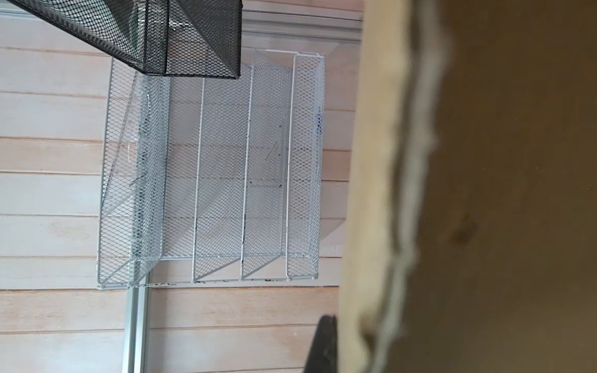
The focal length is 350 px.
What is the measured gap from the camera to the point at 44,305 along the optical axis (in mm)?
671

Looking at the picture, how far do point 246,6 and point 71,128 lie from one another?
360mm

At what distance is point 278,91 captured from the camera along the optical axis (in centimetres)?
61.8

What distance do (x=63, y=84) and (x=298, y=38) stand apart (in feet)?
1.345

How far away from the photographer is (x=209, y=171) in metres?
0.634

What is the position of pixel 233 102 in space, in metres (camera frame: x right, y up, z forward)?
(-0.113, 0.143, 0.621)

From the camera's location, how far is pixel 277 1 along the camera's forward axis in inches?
22.12

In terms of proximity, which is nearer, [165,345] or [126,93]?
[126,93]

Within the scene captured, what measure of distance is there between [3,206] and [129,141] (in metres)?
0.241

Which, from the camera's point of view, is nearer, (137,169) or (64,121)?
(137,169)

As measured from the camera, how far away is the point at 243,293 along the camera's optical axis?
0.684 meters

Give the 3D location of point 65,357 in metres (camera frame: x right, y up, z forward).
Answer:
(-0.383, -0.261, 0.679)

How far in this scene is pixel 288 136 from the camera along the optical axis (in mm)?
629

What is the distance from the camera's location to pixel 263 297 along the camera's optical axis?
685 mm

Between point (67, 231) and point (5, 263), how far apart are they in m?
0.103

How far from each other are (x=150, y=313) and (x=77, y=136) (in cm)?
31.6

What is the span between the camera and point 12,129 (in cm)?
63.8

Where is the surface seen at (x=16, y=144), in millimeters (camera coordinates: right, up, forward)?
(-468, 72, 641)

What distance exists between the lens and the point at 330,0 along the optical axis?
1.759 feet

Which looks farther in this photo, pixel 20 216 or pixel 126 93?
pixel 20 216

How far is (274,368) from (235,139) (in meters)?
0.400
